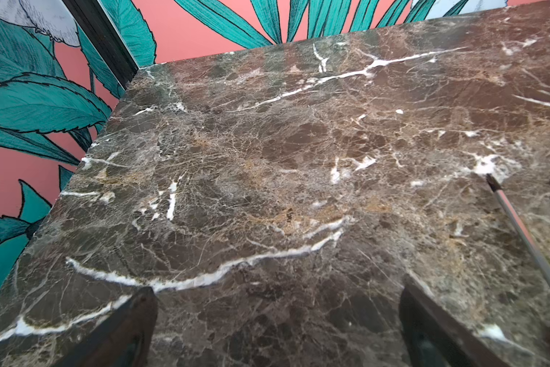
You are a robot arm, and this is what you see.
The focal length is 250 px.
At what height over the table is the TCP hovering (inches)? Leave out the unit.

2.9

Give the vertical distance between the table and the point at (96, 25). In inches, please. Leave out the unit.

2.5

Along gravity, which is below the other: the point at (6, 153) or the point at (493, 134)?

point at (493, 134)

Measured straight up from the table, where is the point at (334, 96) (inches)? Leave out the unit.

0.0

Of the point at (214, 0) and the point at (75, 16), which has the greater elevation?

point at (75, 16)

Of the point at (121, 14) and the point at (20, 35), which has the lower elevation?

point at (121, 14)

